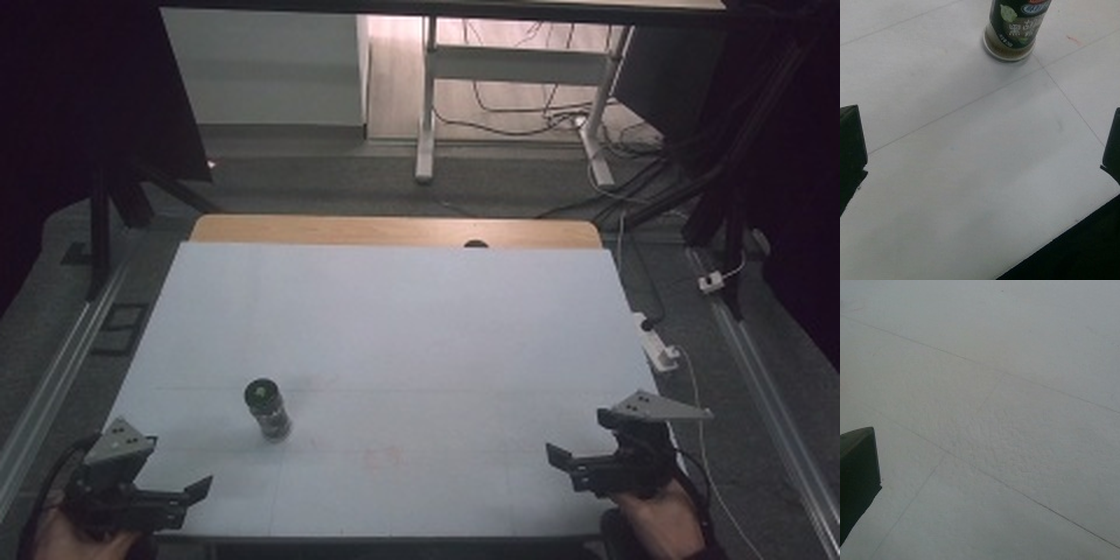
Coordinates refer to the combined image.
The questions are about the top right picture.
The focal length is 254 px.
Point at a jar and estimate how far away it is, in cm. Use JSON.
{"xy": [1016, 29], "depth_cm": 16.8}
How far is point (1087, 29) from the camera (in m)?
0.21
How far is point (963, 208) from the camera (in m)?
0.16
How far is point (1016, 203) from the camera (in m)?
0.16
